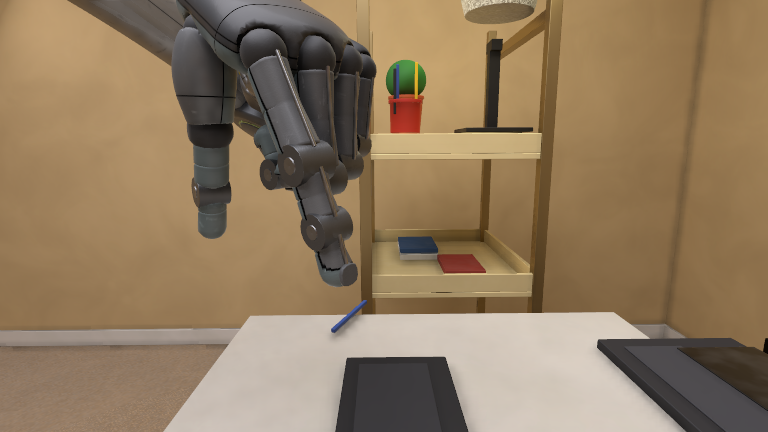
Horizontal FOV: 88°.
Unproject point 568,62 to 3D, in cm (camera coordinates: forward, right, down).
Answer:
(198.9, 91.6, -76.2)

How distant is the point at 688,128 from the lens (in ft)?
6.737

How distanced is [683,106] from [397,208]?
1.540 metres

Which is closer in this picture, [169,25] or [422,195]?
[169,25]

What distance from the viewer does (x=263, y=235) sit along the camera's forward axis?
2.129 metres

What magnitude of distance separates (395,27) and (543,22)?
3.563 feet

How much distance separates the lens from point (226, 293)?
2185 mm

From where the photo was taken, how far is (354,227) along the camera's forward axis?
2.127 metres

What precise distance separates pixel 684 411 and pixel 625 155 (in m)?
1.910

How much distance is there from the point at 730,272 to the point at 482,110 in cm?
135.3

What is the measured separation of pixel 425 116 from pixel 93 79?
1.655 metres

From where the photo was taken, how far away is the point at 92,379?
1.895 m

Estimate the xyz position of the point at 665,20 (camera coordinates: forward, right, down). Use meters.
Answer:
(1.959, 1.377, -0.956)

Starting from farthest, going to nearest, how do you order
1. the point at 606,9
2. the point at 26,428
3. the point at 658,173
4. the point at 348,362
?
1. the point at 658,173
2. the point at 606,9
3. the point at 26,428
4. the point at 348,362

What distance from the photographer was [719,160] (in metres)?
1.878

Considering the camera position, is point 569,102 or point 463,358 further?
point 569,102

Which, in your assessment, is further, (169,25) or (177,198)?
(177,198)

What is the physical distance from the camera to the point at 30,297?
2177 mm

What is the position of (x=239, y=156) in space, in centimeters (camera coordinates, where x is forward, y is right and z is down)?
(205.4, -74.1, -30.5)

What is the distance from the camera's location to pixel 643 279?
2196 millimetres

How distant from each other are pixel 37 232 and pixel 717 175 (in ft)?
11.219

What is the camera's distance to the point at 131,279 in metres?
2.165

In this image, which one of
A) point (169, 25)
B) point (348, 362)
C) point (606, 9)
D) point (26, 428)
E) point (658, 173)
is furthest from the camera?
point (658, 173)
